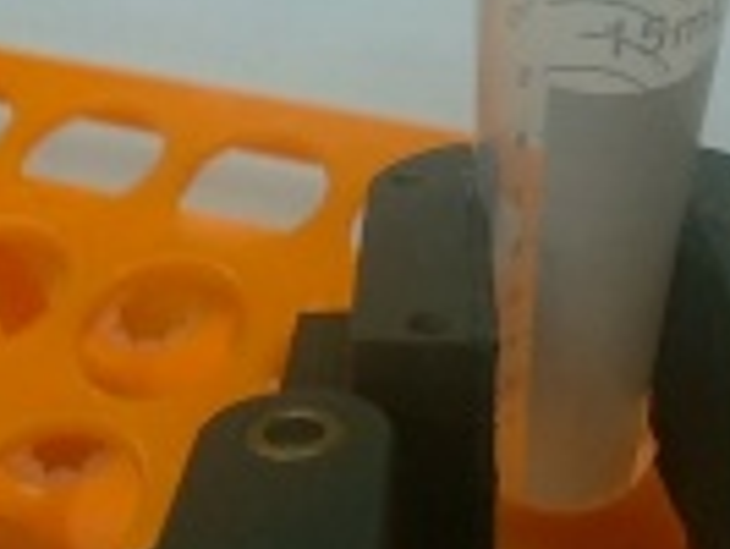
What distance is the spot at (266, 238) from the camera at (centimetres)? 13.8
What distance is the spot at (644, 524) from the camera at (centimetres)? 9.6
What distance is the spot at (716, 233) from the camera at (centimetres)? 8.6
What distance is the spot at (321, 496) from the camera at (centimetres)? 6.8
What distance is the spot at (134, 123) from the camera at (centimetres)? 15.5
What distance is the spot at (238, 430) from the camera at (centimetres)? 7.5
